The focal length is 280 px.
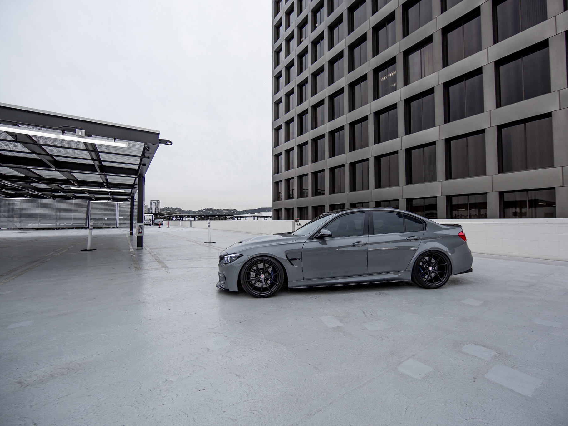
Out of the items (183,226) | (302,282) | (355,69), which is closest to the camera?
(302,282)

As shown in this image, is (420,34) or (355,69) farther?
(355,69)

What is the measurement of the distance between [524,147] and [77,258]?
1810 cm

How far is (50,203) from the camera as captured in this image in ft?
116

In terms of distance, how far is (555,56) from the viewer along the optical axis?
10.3 meters

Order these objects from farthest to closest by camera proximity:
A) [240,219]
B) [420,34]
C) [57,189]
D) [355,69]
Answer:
[240,219] → [57,189] → [355,69] → [420,34]

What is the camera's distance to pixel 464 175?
44.3 ft

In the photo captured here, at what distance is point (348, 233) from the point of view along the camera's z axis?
4841 mm

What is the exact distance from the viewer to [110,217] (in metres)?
39.8

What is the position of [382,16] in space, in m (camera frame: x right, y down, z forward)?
(6.57, -13.04, 18.01)

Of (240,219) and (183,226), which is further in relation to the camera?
(183,226)

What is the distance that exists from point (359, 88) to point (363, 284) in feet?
63.0

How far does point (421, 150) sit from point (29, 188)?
1173 inches

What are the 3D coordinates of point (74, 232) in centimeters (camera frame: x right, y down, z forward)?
(-2084, 197, 2885)

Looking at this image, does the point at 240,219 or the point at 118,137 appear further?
the point at 240,219

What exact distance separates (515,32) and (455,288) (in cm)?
1383

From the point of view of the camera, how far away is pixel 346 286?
17.0 feet

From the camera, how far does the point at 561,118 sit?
33.0 feet

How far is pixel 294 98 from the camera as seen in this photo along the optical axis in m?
28.6

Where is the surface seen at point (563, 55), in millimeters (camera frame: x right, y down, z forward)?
(10818, -6074, 10101)

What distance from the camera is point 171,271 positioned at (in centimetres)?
717

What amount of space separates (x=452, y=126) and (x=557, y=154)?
4622 millimetres

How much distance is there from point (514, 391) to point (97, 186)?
25.1 m
